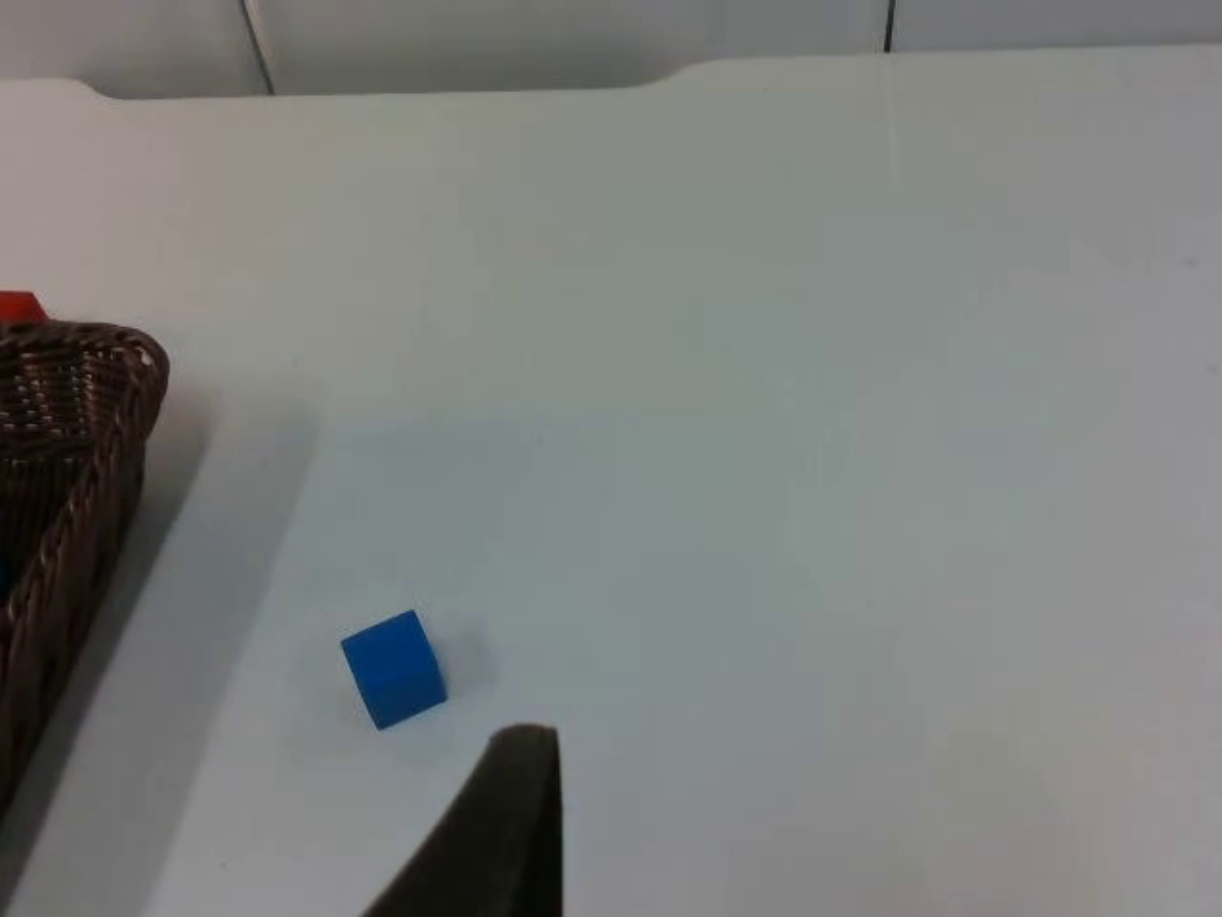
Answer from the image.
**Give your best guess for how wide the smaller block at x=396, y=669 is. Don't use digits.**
three centimetres

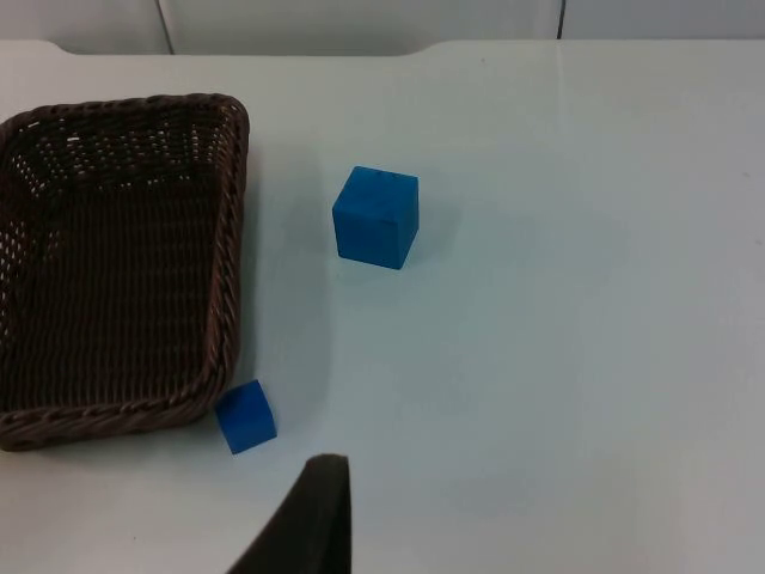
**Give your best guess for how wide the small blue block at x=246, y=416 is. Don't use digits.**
three centimetres

